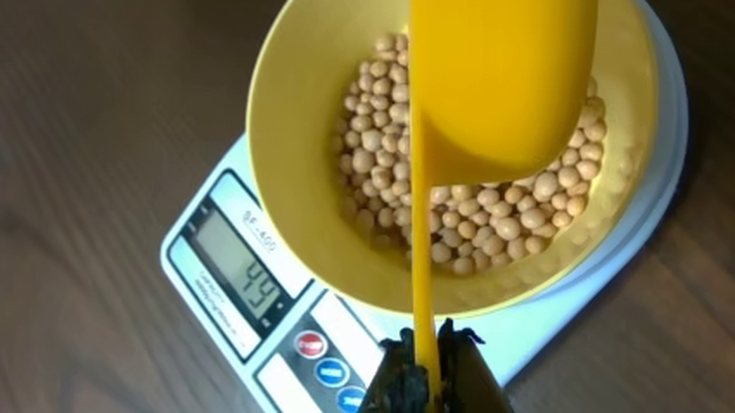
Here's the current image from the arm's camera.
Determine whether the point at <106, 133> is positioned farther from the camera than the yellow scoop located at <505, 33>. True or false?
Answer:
True.
